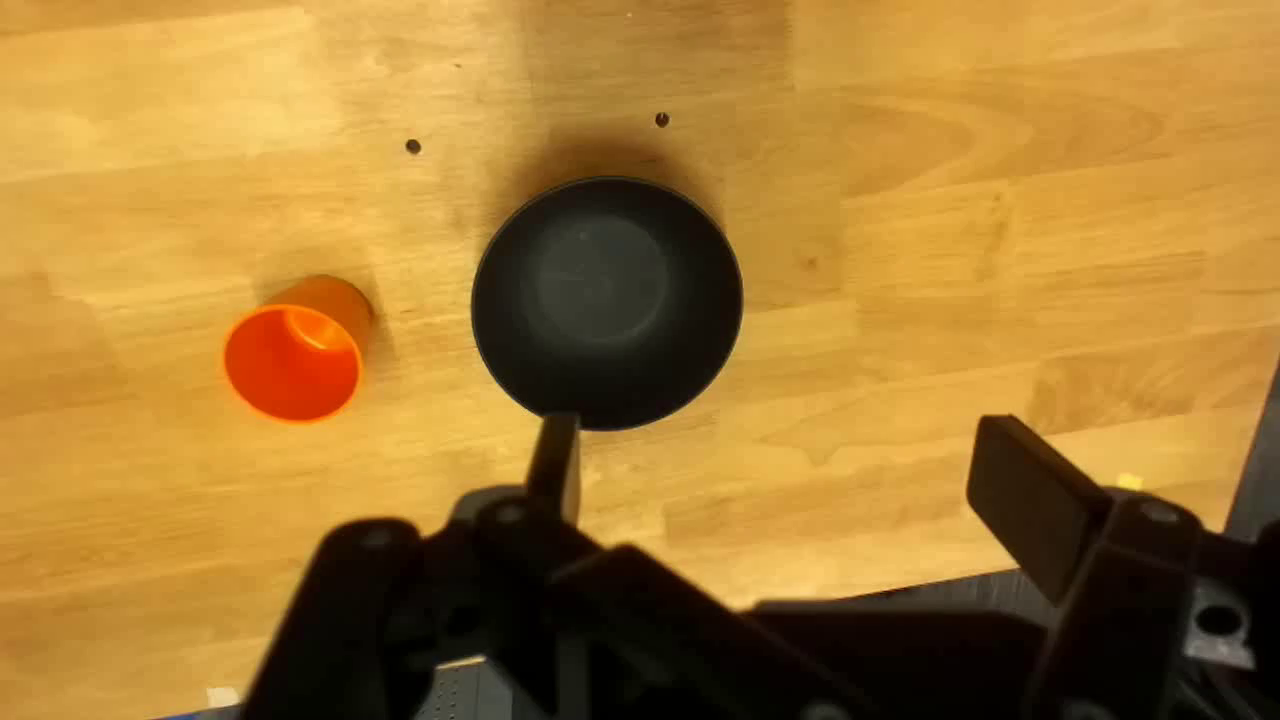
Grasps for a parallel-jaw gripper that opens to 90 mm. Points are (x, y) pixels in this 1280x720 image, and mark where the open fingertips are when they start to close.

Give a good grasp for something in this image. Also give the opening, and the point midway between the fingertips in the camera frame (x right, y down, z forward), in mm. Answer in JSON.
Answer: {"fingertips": [[246, 295], [377, 373]], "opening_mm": 90, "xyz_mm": [-209, -17, 467]}

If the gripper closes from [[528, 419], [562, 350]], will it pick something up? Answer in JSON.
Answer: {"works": true}

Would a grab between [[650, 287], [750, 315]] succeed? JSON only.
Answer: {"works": true}

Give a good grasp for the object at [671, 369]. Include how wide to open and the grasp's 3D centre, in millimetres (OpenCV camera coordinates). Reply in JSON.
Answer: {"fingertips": [[528, 417], [564, 307]], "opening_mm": 85, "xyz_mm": [-66, 1, 494]}

